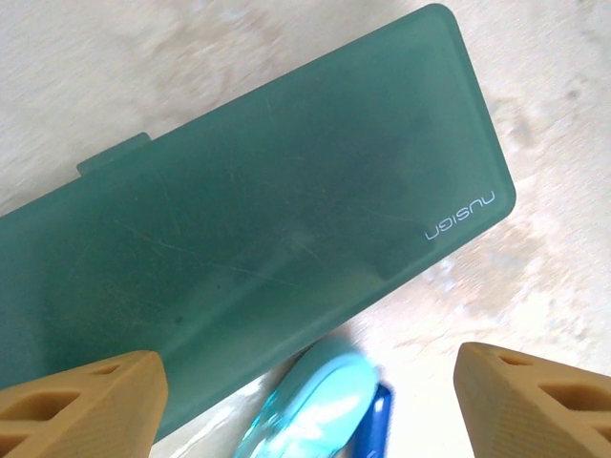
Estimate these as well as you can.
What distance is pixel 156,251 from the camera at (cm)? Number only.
9.4

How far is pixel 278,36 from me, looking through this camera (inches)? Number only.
4.4

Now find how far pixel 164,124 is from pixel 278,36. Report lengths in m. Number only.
0.043

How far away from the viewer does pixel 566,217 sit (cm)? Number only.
15.4

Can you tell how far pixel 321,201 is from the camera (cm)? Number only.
10.2

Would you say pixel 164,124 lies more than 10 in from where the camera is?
Nope.

